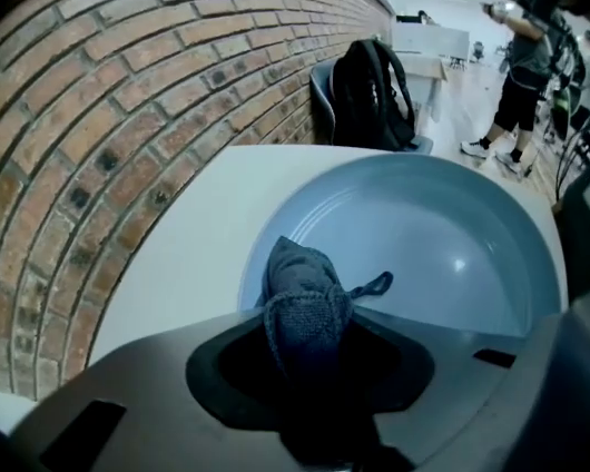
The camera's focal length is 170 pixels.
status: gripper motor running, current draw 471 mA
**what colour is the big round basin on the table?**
it's light blue.

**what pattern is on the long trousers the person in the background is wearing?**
they're wearing dark shorts, not long trousers

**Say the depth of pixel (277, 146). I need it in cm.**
28.2 centimetres.

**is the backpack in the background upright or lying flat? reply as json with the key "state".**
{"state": "upright"}

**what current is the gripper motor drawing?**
471 mA

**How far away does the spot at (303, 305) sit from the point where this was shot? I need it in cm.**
7.9 centimetres.

